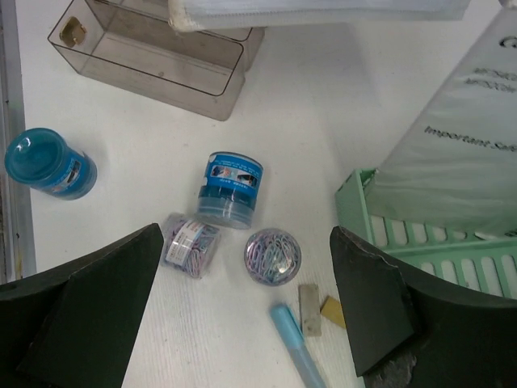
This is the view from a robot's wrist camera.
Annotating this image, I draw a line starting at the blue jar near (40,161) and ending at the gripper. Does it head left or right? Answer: right
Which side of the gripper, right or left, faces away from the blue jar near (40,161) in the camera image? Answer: right
